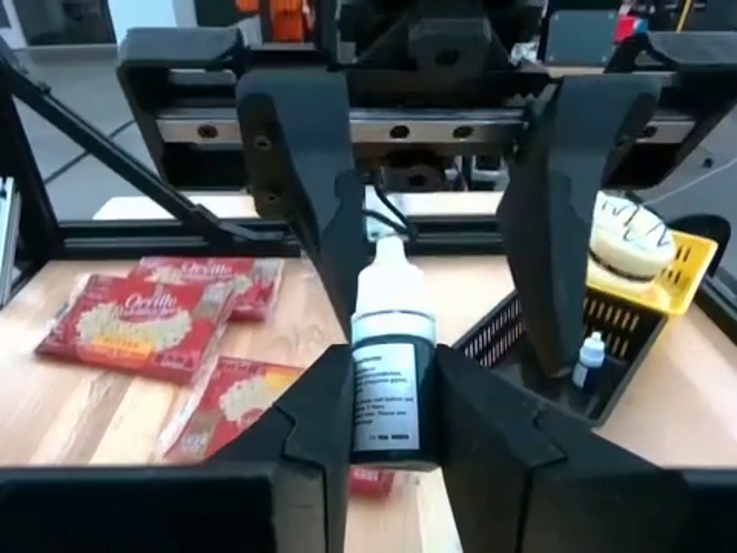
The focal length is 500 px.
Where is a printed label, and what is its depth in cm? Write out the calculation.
Position in the image: (387, 412)
Edges: (386, 344), (386, 449)
Apparent size = 449 - 344 = 105 px
Physical size ≈ 1.8 cm
Distance from the camera = focal length × physical size / apparent size = 500 × 1.8 / 105 = 8.6 cm
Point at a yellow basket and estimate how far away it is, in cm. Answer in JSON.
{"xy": [667, 298], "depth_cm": 42.3}
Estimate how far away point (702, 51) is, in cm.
13.9
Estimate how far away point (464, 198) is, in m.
0.701
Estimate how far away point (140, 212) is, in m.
0.699
